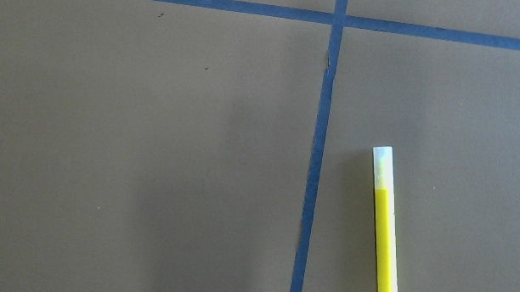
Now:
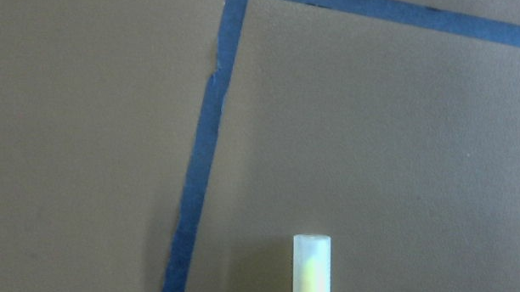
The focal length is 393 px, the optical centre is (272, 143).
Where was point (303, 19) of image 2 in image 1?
[372, 38]
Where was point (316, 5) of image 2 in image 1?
[378, 30]
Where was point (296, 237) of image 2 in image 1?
[374, 147]
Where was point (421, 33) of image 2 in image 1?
[435, 41]
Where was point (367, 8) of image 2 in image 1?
[405, 30]
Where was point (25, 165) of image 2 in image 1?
[236, 119]
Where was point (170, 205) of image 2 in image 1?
[309, 136]
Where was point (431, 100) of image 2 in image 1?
[441, 76]
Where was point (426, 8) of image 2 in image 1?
[437, 28]
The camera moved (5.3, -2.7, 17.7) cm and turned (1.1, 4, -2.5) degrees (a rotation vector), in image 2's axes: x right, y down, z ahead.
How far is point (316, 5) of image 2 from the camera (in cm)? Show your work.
In image 1: (378, 30)
Lens distortion: small
With the camera's turn undone = (378, 30) rotated by (-1.1, -4, 2.5) degrees = (353, 44)
Disparity in y = 44 - 5 = 39 px
Pixels from centre = 44 - 143 = -99 px
Depth = (focal length * move down - pixels from centre * move ahead) / disparity = (393 * (-2.7) - (-99) * 17.7) / 39 = (-1061.1 - (-1752.3)) / 39 = 691.2 / 39 = 17.7 cm
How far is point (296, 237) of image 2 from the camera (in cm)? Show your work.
In image 1: (374, 147)
Lens distortion: small
With the camera's turn undone = (374, 147) rotated by (-1.1, -4, 2.5) degrees = (345, 158)
Disparity in y = 158 - 237 = -79 px
Pixels from centre = 158 - 143 = 15 px
Depth = (focal length * move down - pixels from centre * move ahead) / disparity = (393 * (-2.7) - 15 * 17.7) / (-79) = (-1061.1 - 265.5) / (-79) = -1326.6 / (-79) = 16.8 cm
